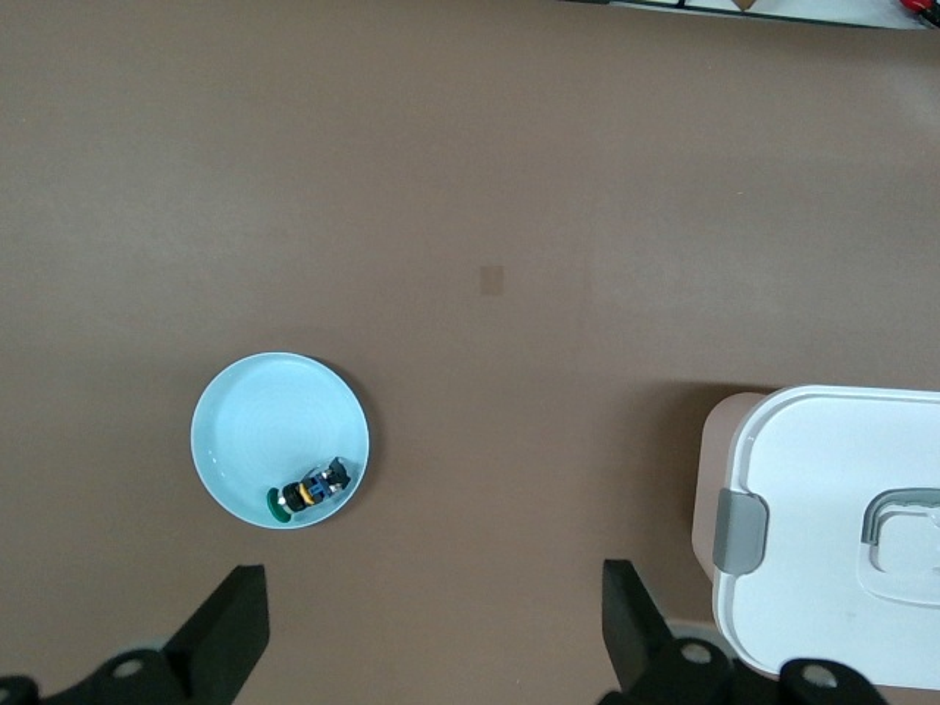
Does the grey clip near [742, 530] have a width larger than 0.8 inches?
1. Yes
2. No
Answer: 1.
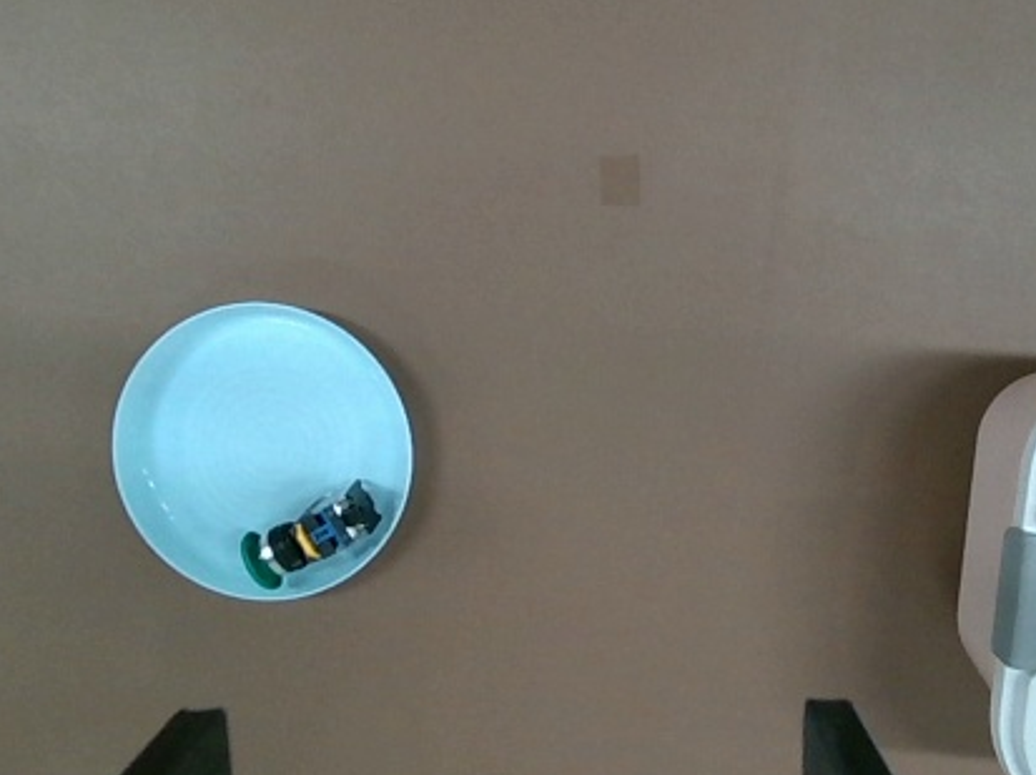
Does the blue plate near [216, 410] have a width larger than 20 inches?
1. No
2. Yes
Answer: 1.
